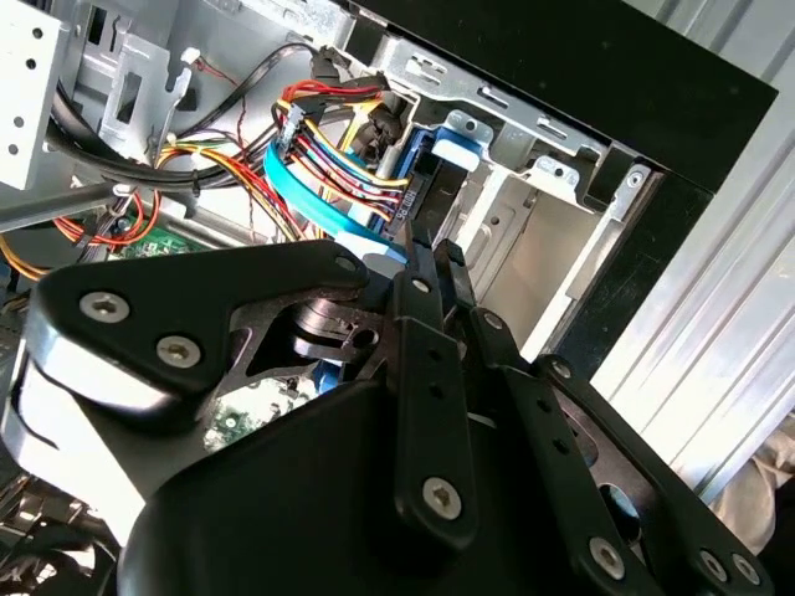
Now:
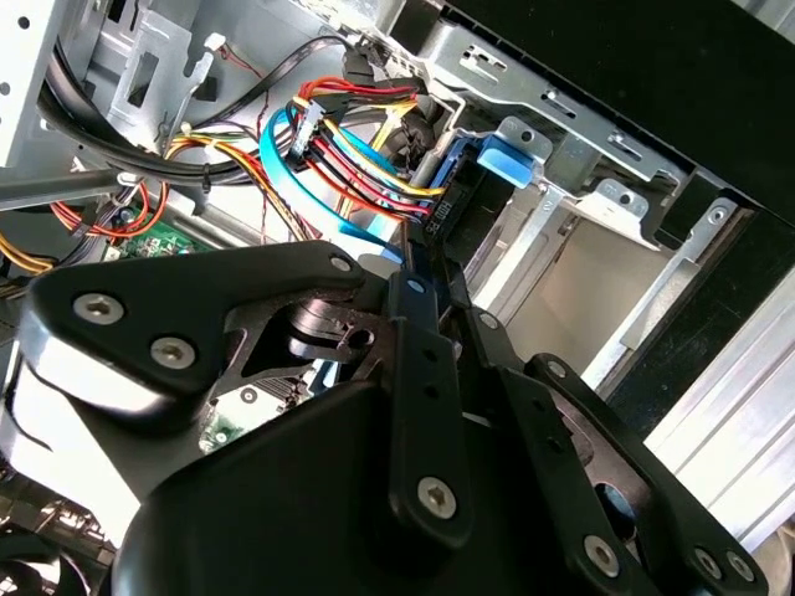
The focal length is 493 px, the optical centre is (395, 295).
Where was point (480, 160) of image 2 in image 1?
[434, 151]
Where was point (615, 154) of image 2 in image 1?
[545, 135]
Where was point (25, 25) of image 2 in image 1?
[32, 66]
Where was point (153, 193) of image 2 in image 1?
[146, 201]
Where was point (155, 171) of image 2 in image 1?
[148, 181]
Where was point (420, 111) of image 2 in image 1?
[385, 106]
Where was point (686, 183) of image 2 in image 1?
[605, 154]
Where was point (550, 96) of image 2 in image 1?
[485, 91]
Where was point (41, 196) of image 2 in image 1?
[46, 213]
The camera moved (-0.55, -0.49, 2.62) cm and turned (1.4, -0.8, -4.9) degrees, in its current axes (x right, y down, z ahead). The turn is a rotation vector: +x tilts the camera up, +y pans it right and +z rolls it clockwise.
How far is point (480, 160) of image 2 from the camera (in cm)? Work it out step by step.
In image 1: (434, 151)
Lens distortion: small
With the camera's turn undone = (434, 151) rotated by (-1.4, 0.8, 4.9) degrees = (452, 168)
Shift in x = 452 − 480 = -28 px
Pixels from centre = 452 − 395 = 57 px
Depth = (focal length × move right − pixels from centre × move ahead) / shift = (493 × (-0.55) − 57 × 2.62) / (-28) = (-271.15 − 149.34) / (-28) = -420.49 / (-28) = 15.0 cm
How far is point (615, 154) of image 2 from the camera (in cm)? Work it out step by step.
In image 1: (545, 135)
Lens distortion: small
With the camera's turn undone = (545, 135) rotated by (-1.4, 0.8, 4.9) degrees = (564, 161)
Shift in x = 564 − 615 = -51 px
Pixels from centre = 564 − 395 = 169 px
Depth = (focal length × move right − pixels from centre × move ahead) / shift = (493 × (-0.55) − 169 × 2.62) / (-51) = (-271.15 − 442.78) / (-51) = -713.93 / (-51) = 14.0 cm
